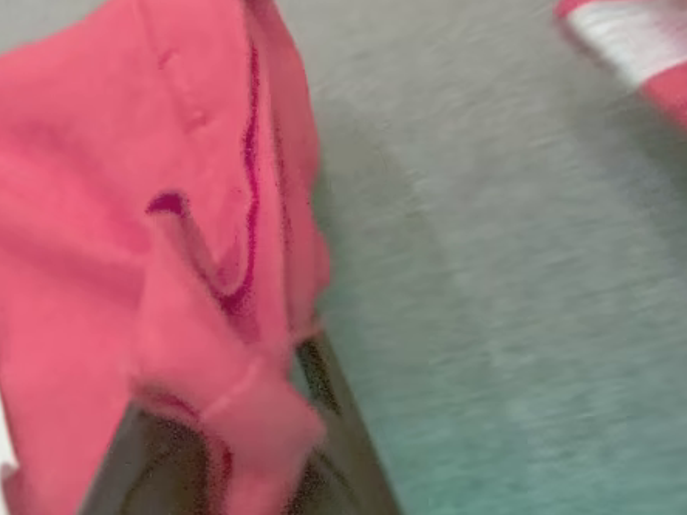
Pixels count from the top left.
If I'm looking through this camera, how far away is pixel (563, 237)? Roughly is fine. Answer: 14 cm
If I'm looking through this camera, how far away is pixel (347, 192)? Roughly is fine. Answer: 15 cm
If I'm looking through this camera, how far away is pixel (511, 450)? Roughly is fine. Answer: 12 cm
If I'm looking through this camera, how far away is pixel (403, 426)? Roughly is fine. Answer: 12 cm
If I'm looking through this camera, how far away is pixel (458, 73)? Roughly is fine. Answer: 17 cm
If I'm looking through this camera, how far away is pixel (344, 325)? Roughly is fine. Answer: 13 cm
